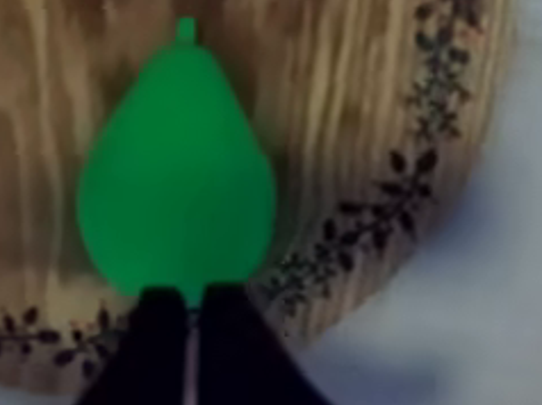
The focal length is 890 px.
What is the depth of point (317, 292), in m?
0.326
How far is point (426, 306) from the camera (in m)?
0.329
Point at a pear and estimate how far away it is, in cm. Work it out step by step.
Position in the image: (178, 176)
Edge pixels: (78, 219), (251, 131)
Size in pixels = sqrt((251 - 78)^2 + (219 - 131)^2) = 194 px
True size ≈ 6.3 cm
Distance from the camera = focal length * true size / size in pixels = 890 * 6.3 / 194 = 28.9 cm
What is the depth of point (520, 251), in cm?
32.0
